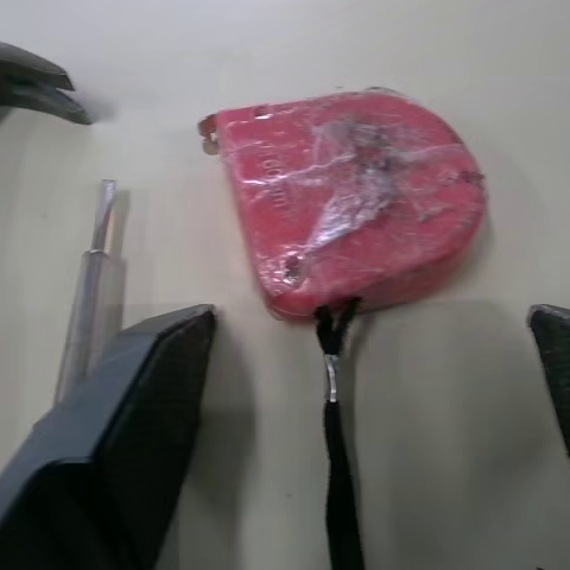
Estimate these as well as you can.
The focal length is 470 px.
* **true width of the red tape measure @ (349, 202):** 5.8 centimeters
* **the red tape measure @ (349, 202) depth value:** 10.2 centimeters
